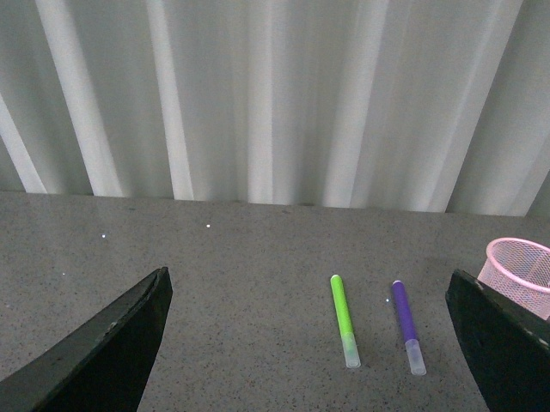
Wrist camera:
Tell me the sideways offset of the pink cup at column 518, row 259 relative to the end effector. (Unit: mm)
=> The lateral shift required before the jaws line up with the pink cup at column 518, row 259 is 296 mm right.
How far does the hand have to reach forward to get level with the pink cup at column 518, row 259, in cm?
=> Along where the gripper points, the separation between its tips and the pink cup at column 518, row 259 is 25.9 cm.
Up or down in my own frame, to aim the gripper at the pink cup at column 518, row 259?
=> In the gripper's own frame, pointing straight at the pink cup at column 518, row 259 requires the gripper to move down.
